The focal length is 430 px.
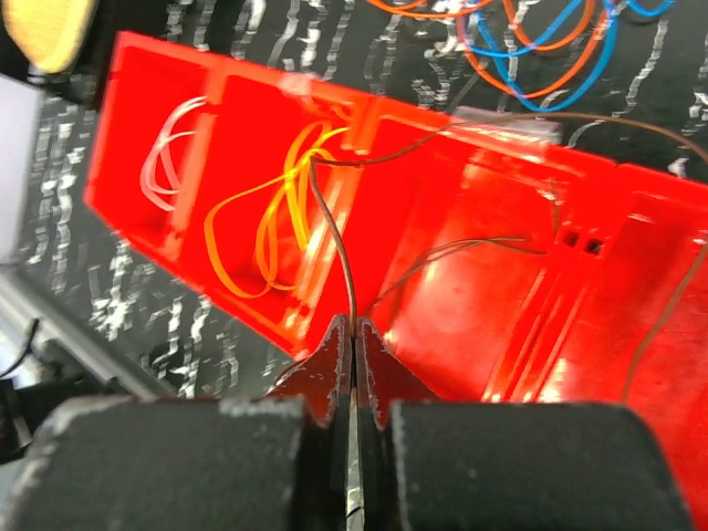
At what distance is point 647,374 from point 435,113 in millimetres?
180

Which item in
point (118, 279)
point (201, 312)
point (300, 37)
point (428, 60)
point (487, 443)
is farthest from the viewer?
point (118, 279)

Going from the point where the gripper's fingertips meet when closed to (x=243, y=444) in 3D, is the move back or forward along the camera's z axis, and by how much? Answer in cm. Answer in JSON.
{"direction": "back", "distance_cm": 11.1}

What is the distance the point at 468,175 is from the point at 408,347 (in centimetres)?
12.3

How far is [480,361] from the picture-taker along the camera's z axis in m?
0.28

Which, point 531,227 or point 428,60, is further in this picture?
point 428,60

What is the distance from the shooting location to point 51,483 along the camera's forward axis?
0.100ft

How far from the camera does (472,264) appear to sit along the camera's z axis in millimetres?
279

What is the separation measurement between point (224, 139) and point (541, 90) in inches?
8.13

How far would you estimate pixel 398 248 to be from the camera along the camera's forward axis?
0.30 metres

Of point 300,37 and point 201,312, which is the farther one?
point 201,312

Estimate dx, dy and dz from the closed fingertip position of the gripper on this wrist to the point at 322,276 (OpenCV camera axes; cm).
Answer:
(-1.8, -1.6, 9.5)

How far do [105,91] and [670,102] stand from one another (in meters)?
0.42

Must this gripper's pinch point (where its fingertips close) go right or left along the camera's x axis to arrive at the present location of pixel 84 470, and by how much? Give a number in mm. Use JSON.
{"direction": "left", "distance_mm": 18}

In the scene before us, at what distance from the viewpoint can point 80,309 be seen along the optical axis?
1.691 feet

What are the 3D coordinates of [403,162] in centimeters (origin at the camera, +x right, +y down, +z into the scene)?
(2.7, -6.5, 26.0)

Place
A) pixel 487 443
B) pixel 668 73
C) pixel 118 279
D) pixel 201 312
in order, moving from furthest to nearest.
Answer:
1. pixel 118 279
2. pixel 201 312
3. pixel 668 73
4. pixel 487 443

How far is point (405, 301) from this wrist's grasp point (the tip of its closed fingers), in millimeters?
157

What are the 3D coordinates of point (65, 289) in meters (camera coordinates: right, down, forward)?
(-0.362, 0.023, 0.531)

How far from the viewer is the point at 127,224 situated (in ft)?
1.29

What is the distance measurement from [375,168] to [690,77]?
170 mm

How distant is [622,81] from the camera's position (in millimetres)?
238

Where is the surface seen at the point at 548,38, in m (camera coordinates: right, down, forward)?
(0.113, -0.139, 0.256)

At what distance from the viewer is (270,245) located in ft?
1.17

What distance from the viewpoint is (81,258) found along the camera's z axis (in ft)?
1.68

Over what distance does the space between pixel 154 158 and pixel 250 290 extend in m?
0.16

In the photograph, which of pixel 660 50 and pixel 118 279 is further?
pixel 118 279
